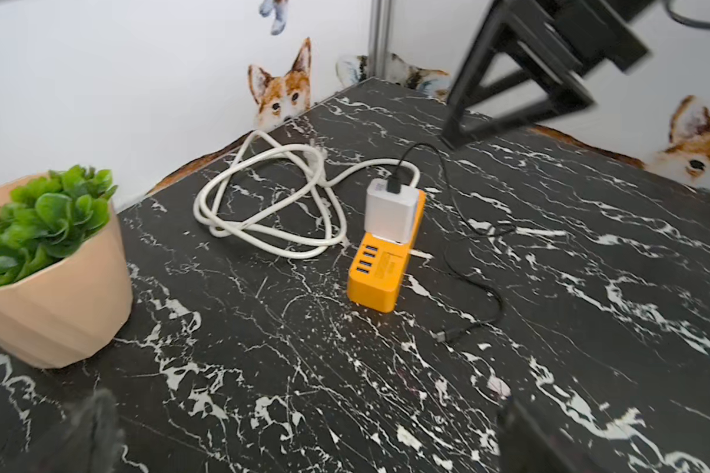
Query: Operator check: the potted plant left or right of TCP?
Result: Left
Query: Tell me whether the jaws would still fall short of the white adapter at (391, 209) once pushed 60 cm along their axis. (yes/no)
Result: No
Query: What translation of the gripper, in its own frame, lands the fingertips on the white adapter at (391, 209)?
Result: Right 8.6 cm / down 10.6 cm / forward 29.1 cm
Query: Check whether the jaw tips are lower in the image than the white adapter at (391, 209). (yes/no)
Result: Yes
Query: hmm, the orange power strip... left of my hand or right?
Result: Right
